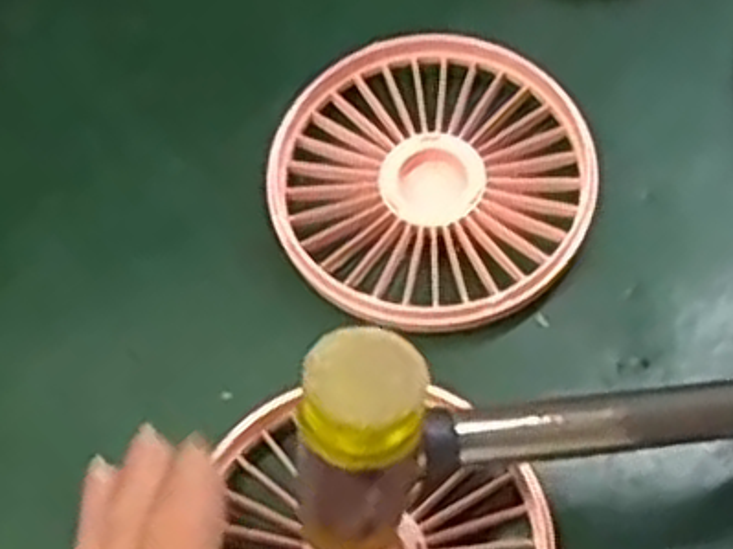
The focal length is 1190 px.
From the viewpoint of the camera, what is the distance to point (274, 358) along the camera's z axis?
32.0 cm

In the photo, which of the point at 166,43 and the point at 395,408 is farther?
the point at 166,43

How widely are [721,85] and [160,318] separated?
17.5 cm

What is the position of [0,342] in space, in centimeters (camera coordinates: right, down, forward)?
(-10.0, 1.9, 33.3)

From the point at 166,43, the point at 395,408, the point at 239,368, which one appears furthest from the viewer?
the point at 166,43

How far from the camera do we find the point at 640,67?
1.142ft

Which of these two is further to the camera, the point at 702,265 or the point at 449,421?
the point at 702,265

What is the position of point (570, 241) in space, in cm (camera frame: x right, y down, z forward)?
(5.5, -0.9, 31.9)

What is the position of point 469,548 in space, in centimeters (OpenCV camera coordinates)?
(2.5, 6.7, 28.8)

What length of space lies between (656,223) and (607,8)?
0.08 meters

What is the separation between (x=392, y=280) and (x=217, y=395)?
55 millimetres

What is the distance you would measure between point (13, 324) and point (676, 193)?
18.8 centimetres

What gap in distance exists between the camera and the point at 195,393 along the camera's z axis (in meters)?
0.32

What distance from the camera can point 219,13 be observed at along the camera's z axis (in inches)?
14.52

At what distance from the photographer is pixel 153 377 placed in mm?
324

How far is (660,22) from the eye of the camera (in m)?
0.36

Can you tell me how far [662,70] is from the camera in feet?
1.14

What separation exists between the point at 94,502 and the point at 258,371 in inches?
2.55

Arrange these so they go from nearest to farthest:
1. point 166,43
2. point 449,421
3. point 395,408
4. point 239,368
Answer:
point 395,408
point 449,421
point 239,368
point 166,43

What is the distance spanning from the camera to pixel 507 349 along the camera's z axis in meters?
0.32

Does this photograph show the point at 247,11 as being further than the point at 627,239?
Yes

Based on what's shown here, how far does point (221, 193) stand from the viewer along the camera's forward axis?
343 mm

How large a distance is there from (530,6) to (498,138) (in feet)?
0.16
